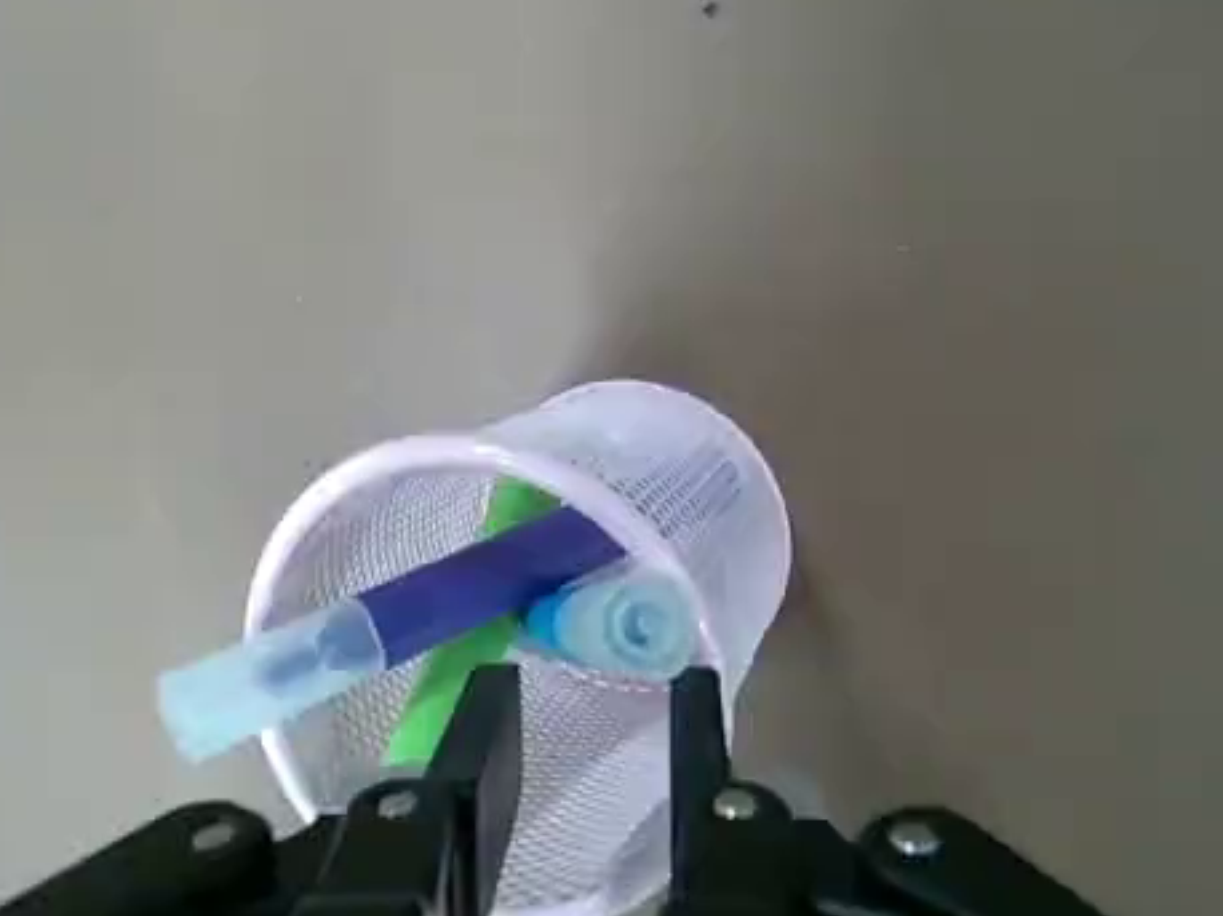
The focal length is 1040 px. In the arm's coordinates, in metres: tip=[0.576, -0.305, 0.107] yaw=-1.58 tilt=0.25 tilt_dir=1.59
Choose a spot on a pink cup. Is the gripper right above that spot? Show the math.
Pink cup: pixel (698, 460)
Spot straight below the gripper: (643, 655)
Offset right in the image ~ 0.000 m
Offset up in the image ~ 0.025 m
Image right, in the arm's axes = (cos(yaw), sin(yaw)) = (cos(-1.58), sin(-1.58)) = (-0.009, -1.000)
Image up, in the arm's axes = (-sin(yaw), cos(yaw)) = (1.000, -0.009)
Move = offset right * image right + offset up * image up = 0.000 * (-0.009, -1.000) + 0.025 * (1.000, -0.009) = (0.025, 0.000) m
Target = tip + move = (0.576, -0.305) + (0.025, 0.000) = (0.601, -0.305) m
Length of the move = sqrt(0.025**2 + 0.000**2) = 0.025 m
Lined up (within 0.02 m)? 0.025 >= 0.02, so no
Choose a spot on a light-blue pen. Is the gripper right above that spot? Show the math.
Light-blue pen: pixel (623, 626)
Spot straight below the gripper: (643, 655)
Offset right in the image ~ -0.005 m
Offset up in the image ~ 0.003 m
Image right, in the arm's axes = (cos(yaw), sin(yaw)) = (cos(-1.58), sin(-1.58)) = (-0.009, -1.000)
Image up, in the arm's axes = (-sin(yaw), cos(yaw)) = (1.000, -0.009)
Move = offset right * image right + offset up * image up = -0.005 * (-0.009, -1.000) + 0.003 * (1.000, -0.009) = (0.003, 0.005) m
Target = tip + move = (0.576, -0.305) + (0.003, 0.005) = (0.579, -0.300) m
Length of the move = sqrt(0.003**2 + 0.005**2) = 0.006 m
Lined up (within 0.02 m)? 0.006 < 0.02, so yes
